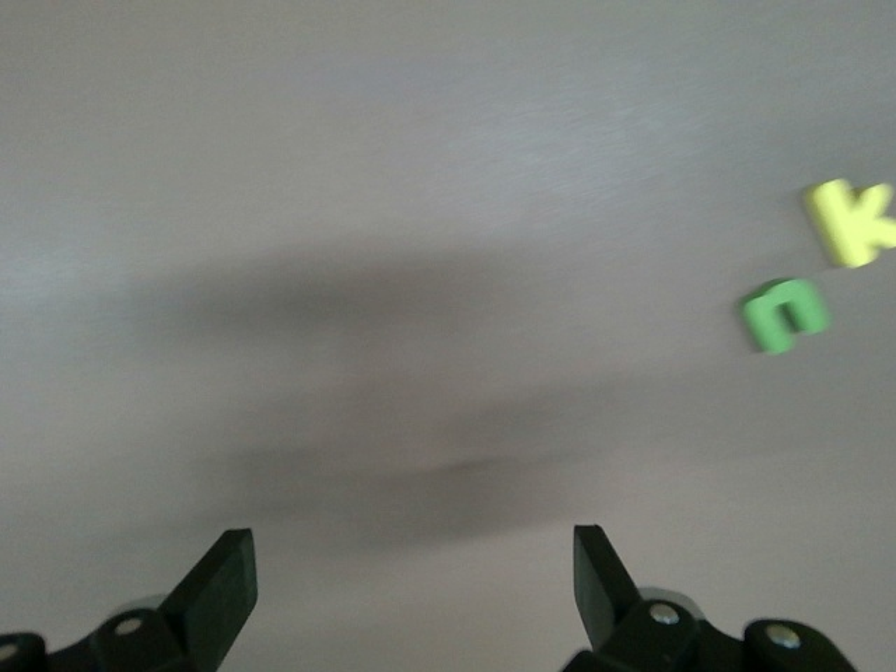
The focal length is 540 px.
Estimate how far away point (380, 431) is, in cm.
21.4
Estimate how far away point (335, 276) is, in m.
0.202
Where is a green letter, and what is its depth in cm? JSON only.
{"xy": [784, 312], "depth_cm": 20.3}
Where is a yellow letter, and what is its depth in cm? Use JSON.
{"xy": [853, 220], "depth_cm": 19.6}
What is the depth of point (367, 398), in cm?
21.1
